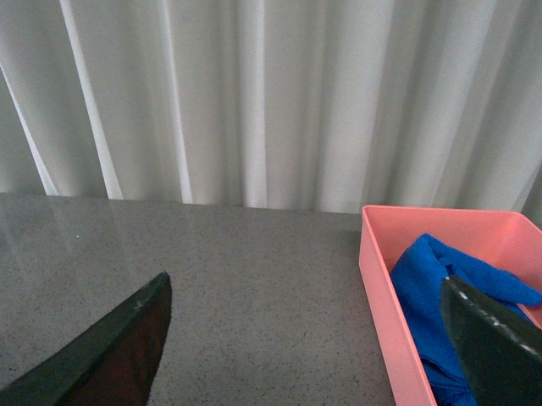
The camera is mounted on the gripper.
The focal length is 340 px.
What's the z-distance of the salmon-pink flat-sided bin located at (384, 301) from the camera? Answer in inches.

Around 15.2 inches

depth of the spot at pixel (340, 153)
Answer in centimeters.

Around 64.1 centimeters

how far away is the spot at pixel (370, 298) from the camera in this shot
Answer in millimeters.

Around 461 millimeters

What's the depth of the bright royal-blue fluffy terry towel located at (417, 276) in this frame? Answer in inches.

Around 16.5 inches

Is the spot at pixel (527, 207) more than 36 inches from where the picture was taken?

No

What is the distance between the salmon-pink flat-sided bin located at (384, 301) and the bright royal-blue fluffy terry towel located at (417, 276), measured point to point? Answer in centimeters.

Around 6.6 centimeters

